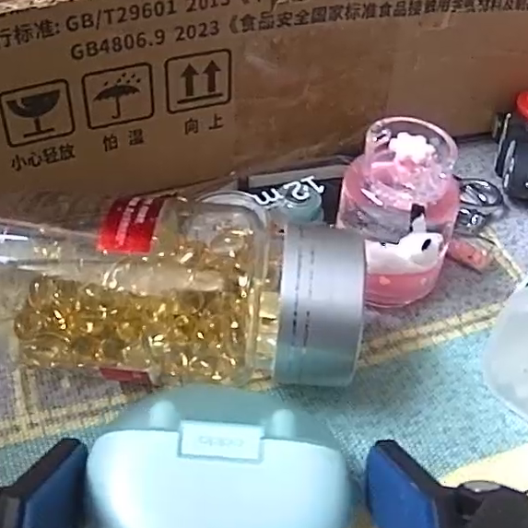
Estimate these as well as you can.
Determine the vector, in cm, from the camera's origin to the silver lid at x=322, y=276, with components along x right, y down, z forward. (2.0, -0.3, 15.3)
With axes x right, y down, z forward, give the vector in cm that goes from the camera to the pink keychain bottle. (4.4, -2.6, 17.6)
